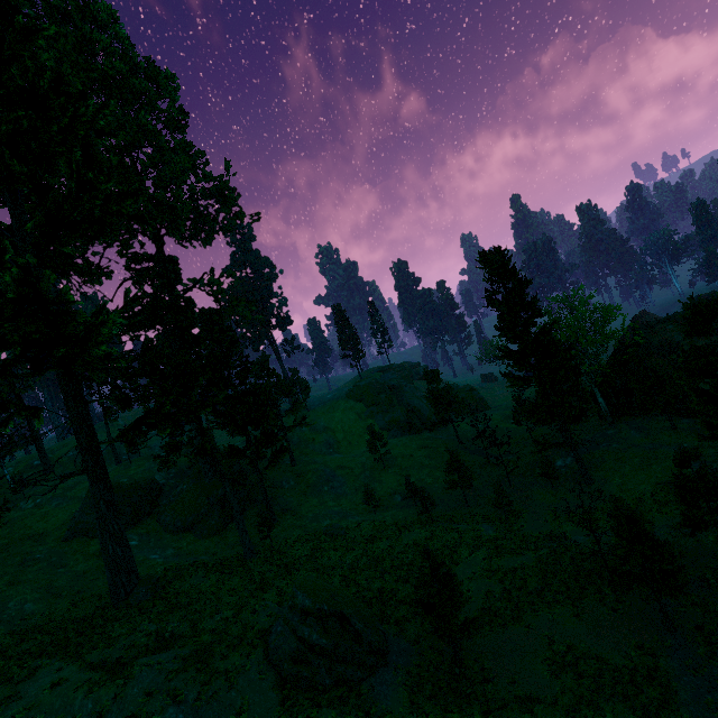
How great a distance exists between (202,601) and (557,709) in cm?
2277

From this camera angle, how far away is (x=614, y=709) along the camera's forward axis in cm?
1473

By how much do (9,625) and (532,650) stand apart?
1359 inches

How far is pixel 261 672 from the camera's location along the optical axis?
1764 cm

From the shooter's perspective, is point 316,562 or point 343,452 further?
point 343,452

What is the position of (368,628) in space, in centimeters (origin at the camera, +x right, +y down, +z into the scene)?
(53, 1508, 2006)

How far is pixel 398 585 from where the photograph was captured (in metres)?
25.9

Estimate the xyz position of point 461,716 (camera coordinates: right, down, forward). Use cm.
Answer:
(453, 1578, 1585)

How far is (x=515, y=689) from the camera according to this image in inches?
663

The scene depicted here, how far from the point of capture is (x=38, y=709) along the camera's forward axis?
1567cm

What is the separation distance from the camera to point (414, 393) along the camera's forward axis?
66.3 m

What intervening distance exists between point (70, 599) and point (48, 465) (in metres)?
36.5

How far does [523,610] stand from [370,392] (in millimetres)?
43137

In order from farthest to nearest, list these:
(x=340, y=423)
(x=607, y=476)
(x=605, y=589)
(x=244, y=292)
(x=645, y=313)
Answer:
(x=645, y=313) > (x=244, y=292) > (x=340, y=423) > (x=607, y=476) > (x=605, y=589)

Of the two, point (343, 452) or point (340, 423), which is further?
point (340, 423)

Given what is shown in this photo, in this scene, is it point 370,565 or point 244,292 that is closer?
point 370,565

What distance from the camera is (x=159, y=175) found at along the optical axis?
1491 inches

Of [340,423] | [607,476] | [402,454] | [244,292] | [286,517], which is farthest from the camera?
[244,292]

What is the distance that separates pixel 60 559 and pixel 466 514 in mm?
38393

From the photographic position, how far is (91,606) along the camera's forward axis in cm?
2720

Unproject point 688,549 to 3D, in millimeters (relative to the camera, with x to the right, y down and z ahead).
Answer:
(19748, 11405, 21531)

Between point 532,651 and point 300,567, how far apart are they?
18.0 metres

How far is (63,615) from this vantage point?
86.5 ft
